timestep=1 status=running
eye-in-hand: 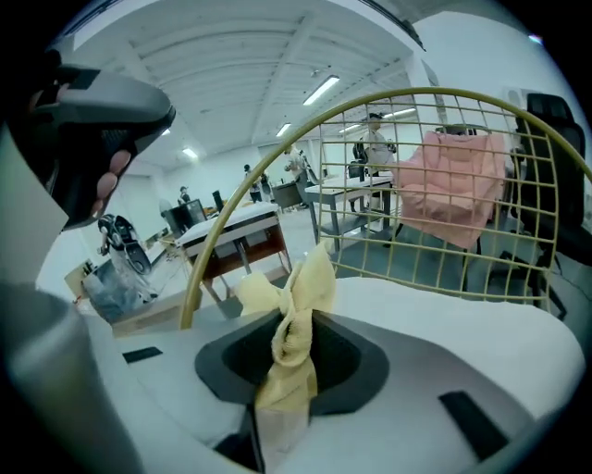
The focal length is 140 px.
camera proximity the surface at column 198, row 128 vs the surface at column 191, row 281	surface at column 191, row 281
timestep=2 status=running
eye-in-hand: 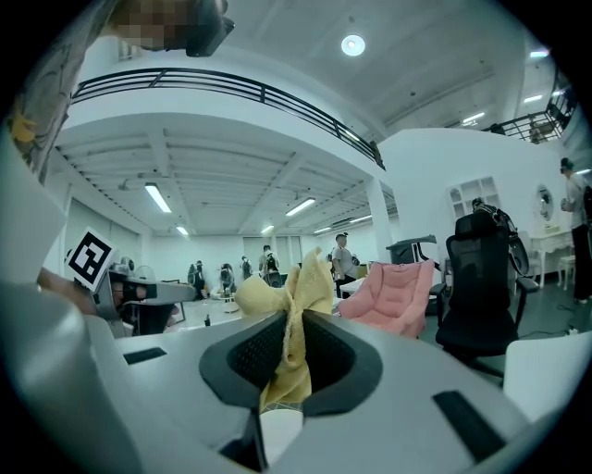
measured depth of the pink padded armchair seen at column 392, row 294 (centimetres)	110
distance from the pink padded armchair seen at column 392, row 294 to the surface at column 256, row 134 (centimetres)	215
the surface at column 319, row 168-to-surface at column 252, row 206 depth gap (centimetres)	141
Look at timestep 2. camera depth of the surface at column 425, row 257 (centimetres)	144
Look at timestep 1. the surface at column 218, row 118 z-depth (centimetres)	255
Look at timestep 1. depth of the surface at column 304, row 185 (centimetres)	355
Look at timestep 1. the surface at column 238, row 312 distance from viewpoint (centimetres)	71
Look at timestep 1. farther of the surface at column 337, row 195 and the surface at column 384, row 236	surface at column 384, row 236
